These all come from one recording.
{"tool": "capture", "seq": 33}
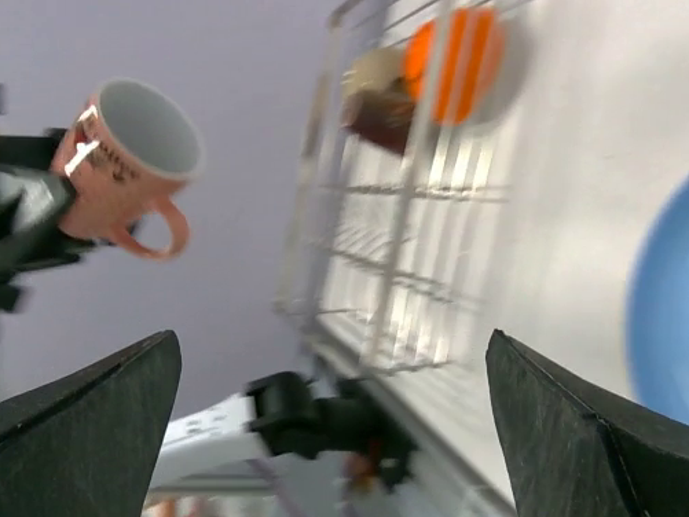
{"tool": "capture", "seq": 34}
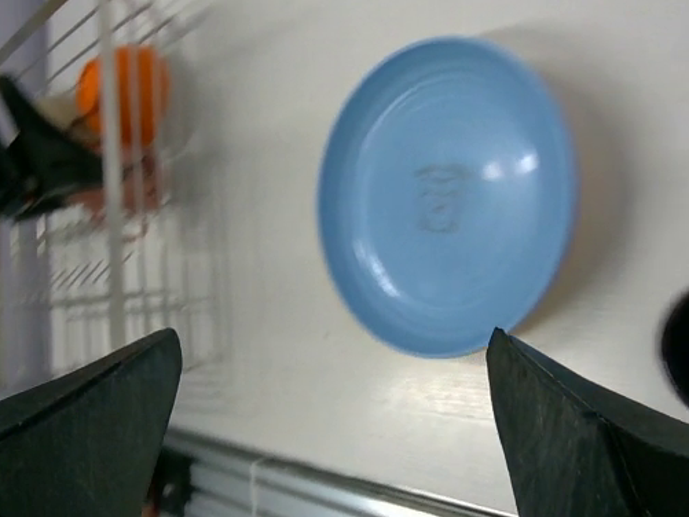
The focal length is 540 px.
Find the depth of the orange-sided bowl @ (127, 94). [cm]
54.3 cm.

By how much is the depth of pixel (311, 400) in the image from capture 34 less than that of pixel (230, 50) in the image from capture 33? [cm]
33.6 cm.

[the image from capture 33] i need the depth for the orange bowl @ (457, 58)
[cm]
49.7 cm.

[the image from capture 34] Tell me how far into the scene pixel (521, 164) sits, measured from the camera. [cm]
31.5 cm.

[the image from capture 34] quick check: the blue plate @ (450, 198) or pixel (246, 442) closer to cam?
The blue plate @ (450, 198).

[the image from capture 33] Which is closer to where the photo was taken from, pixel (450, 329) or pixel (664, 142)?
Pixel (664, 142).

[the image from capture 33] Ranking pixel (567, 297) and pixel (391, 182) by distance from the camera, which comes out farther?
Pixel (391, 182).

